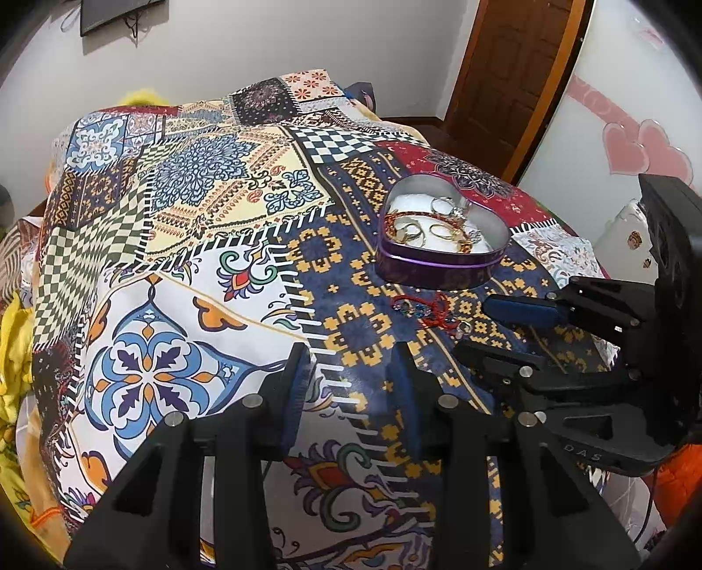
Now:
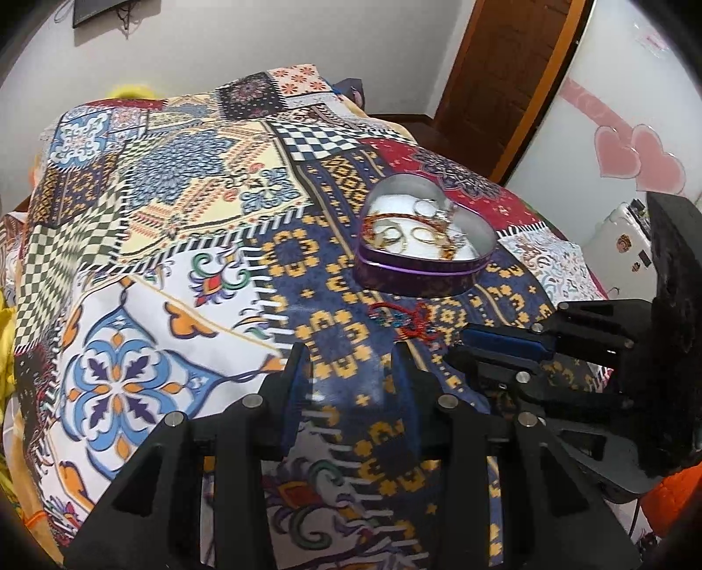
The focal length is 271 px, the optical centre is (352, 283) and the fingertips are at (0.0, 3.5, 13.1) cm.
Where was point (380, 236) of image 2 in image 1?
[401, 232]
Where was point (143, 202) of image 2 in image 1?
[167, 204]
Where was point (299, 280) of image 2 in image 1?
[325, 276]
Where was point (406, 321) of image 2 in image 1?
[426, 311]
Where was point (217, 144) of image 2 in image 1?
[238, 147]
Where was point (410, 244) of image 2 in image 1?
[429, 239]
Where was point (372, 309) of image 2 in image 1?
[395, 301]
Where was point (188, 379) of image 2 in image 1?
[219, 368]
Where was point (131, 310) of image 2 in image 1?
[160, 304]
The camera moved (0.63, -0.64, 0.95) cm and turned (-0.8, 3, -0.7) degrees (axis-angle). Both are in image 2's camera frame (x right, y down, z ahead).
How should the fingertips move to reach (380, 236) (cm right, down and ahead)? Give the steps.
Same point in image 1: (401, 232)
Lens distortion: small
Without the rotation = (401, 232) rotated by (0.8, -3, 0.7) degrees = (387, 229)
Disparity in x = 387 - 380 = 7 px, too small to triangulate
Depth ≈ 17.1 cm
Right of the camera = (x - centre x) · depth / focal length = (380 - 352) · 17.1 / 271 = 1.8 cm
Down from the camera = (y - centre y) · depth / focal length = (236 - 283) · 17.1 / 271 = -3.0 cm
Offset = (right, down, depth) - fingertips = (1.8, -3.0, 17.1) - (0.0, 3.5, 13.1) = (1.8, -6.5, 4.0) cm
Between the fingers? no
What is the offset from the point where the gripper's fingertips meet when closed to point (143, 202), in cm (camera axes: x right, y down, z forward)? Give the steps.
Same point in image 1: (167, 204)
Lens distortion: too large to triangulate
Depth ≈ 18.8 cm
Right of the camera ≈ -19.5 cm
Down from the camera ≈ -7.5 cm
Offset = (right, down, depth) - fingertips = (-19.5, -7.5, 18.8) - (0.0, 3.5, 13.1) = (-19.5, -11.0, 5.7) cm
Between the fingers? no
